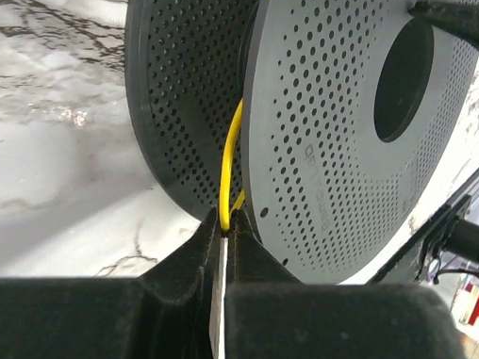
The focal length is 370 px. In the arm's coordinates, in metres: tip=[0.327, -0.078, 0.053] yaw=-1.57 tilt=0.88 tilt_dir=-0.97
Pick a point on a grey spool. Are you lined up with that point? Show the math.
Grey spool: pixel (345, 111)
Where the gripper would land if lowered vertically: (228, 219)
Gap right in the picture ≈ 0.026 m
Gap up in the picture ≈ 0.045 m
Picture right, in the arm's axes = (cos(yaw), sin(yaw)) = (cos(-1.57), sin(-1.57)) = (0.001, -1.000)
Picture up, in the arm's axes = (-sin(yaw), cos(yaw)) = (1.000, 0.001)
Move = gap right * picture right + gap up * picture up = 0.026 * (0.001, -1.000) + 0.045 * (1.000, 0.001) = (0.045, -0.026) m
Target = tip + move = (0.327, -0.078) + (0.045, -0.026) = (0.372, -0.104) m
Length of the move = sqrt(0.045^2 + (-0.026)^2) = 0.052 m
Lined up (within 0.02 m)? 0.052 >= 0.02, so no
